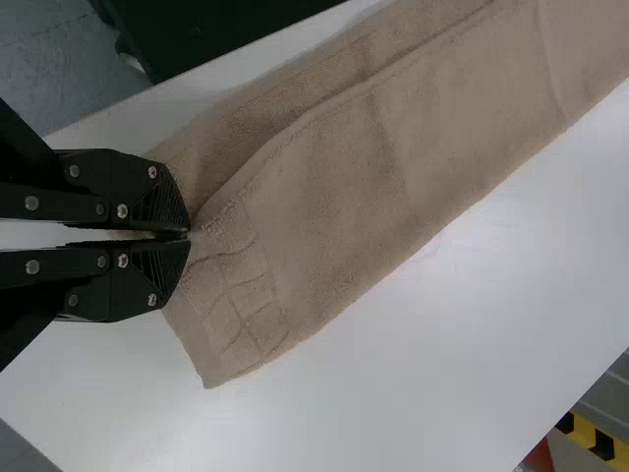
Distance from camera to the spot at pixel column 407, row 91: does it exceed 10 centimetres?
Yes
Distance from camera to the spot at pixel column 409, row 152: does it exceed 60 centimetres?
No
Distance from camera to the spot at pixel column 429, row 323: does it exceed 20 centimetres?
Yes
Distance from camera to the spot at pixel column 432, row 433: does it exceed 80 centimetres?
No
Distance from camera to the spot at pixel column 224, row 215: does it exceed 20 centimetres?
Yes
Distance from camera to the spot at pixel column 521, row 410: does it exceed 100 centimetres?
No
